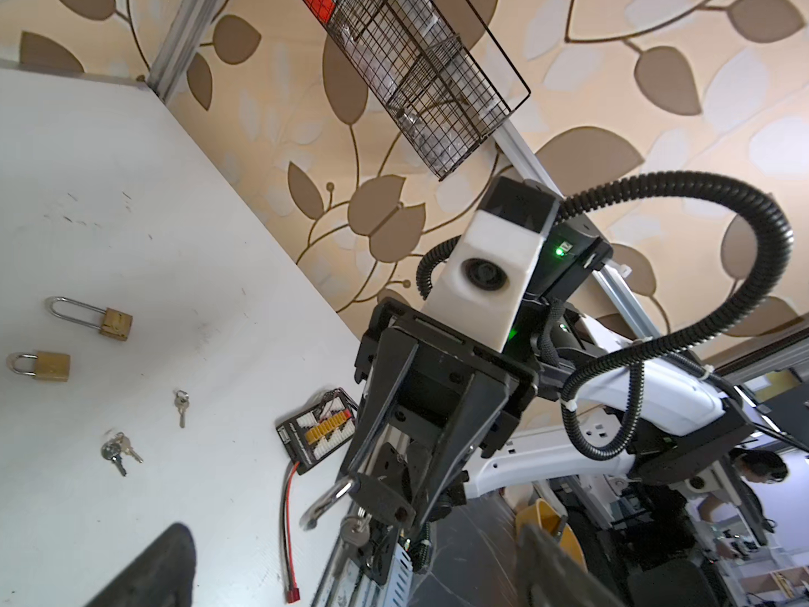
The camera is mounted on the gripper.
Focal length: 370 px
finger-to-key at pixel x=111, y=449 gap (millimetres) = 342
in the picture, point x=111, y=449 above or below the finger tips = above
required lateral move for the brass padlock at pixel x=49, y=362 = left
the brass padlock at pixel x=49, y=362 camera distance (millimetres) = 339
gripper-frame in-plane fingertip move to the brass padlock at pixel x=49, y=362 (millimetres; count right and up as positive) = -278, -87
